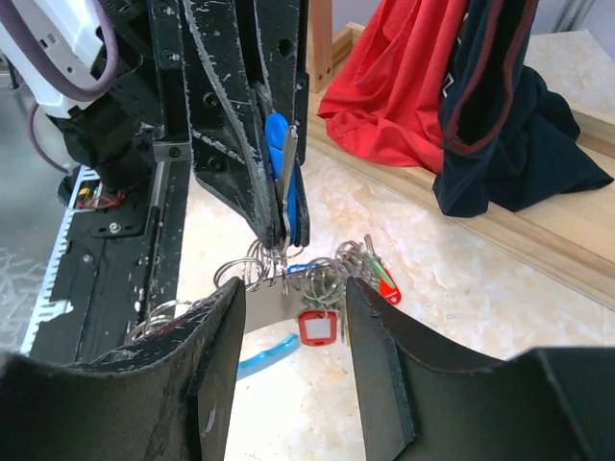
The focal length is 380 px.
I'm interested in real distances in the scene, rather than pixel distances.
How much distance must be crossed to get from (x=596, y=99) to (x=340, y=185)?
1.424 ft

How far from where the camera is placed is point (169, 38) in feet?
0.525

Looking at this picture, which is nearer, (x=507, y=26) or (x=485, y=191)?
(x=507, y=26)

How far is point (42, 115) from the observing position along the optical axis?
632mm

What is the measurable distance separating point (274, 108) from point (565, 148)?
464 millimetres

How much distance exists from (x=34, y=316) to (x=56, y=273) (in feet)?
0.184

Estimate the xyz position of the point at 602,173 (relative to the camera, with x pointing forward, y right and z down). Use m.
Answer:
(0.477, 0.378, -0.077)

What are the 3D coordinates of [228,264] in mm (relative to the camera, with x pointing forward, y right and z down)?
(455, -95, 37)

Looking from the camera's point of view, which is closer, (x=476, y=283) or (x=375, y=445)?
(x=375, y=445)

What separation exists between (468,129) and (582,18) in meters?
0.647

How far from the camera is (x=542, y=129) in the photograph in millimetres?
470

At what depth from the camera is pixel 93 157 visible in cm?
43.9

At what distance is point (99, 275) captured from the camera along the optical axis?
1.512ft

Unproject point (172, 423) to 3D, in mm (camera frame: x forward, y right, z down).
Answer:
(67, -24, 34)

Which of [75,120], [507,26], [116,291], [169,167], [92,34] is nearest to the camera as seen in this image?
[507,26]

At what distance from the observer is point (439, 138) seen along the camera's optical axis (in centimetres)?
45.2

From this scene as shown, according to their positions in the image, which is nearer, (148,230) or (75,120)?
(75,120)

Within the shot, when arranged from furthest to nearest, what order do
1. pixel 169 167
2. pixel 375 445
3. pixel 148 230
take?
pixel 169 167, pixel 148 230, pixel 375 445

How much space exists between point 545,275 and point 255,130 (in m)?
0.426

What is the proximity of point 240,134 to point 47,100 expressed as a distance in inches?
14.37

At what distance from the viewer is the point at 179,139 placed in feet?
0.625

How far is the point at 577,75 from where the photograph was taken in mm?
612

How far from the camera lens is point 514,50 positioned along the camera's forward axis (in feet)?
0.835
